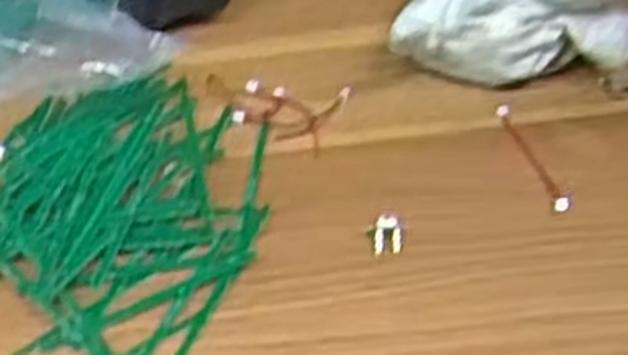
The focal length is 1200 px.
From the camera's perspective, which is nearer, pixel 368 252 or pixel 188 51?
pixel 368 252

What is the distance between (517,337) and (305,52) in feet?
0.526

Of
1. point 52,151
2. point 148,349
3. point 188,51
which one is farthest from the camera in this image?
point 188,51

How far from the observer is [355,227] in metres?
0.471

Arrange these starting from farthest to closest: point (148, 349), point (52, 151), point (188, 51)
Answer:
point (188, 51) > point (52, 151) > point (148, 349)

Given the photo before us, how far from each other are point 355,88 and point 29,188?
146mm

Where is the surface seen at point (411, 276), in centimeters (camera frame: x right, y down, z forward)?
(3.7, 3.8, 46.1)

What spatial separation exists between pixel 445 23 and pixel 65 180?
171 millimetres

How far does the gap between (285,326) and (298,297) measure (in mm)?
14

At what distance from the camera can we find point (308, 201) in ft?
1.568

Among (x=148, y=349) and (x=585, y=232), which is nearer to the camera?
(x=148, y=349)

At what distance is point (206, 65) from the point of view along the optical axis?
1.713 feet

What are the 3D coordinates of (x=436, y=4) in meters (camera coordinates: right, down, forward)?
(0.051, -0.073, 0.521)

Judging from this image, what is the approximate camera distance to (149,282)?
444 millimetres

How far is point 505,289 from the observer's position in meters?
0.463

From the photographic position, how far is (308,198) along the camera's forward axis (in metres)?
0.479

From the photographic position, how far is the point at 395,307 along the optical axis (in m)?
0.451

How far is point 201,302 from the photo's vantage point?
1.450ft

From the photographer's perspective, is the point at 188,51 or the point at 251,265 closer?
the point at 251,265

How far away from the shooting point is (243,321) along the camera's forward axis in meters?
0.440

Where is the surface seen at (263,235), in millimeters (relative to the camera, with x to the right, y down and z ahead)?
(-20, 23, 464)

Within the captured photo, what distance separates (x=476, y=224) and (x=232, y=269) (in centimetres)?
10.1

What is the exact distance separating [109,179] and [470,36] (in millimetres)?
162
